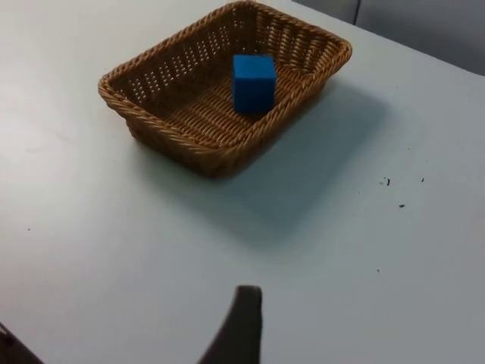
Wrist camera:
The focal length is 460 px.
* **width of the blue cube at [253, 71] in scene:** 5.1cm.
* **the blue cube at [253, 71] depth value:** 55.8cm.
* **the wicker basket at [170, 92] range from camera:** 60.2cm.
